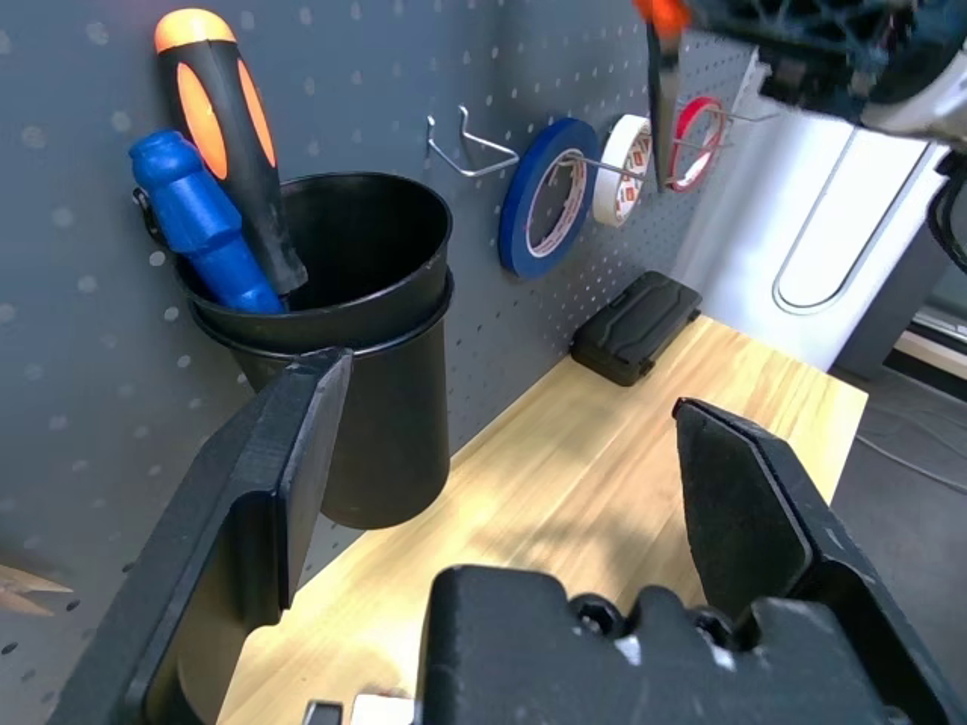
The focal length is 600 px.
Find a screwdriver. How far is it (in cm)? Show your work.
Location: (206, 79)
Edges: (206, 162), (270, 136)
Apparent span = √((270 - 206)² + (162 - 136)²) = 69 px
True span ≈ 2.2 cm
Depth = focal length · true span / apparent span = 600 · 2.2 / 69 = 19.1 cm
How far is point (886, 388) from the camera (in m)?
1.76
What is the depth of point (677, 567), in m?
0.48
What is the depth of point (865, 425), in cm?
162.5
